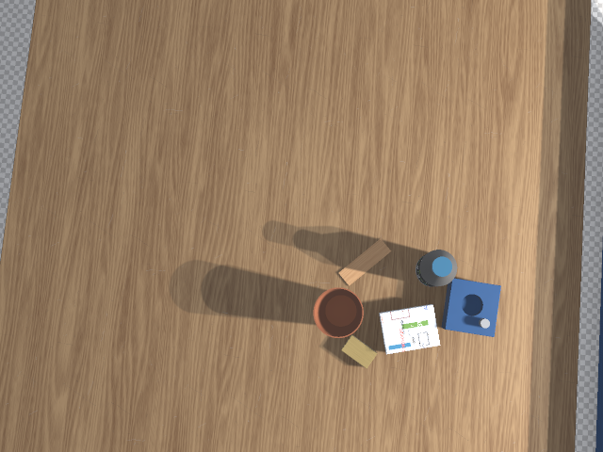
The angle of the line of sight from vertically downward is 8 degrees.
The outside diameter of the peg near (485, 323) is 15 mm.
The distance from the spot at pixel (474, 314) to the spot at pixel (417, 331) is 97 mm.
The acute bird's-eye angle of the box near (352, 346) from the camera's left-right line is 36 degrees.
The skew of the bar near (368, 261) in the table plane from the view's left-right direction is 39 degrees.
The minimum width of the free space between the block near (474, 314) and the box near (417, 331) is 11 mm.
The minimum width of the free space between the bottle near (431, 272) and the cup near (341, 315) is 104 mm.
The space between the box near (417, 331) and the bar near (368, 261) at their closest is 67 mm.
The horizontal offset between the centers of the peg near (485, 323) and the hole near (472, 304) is 34 mm.
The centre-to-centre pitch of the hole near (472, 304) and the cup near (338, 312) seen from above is 214 mm.
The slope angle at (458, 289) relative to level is 0 degrees.
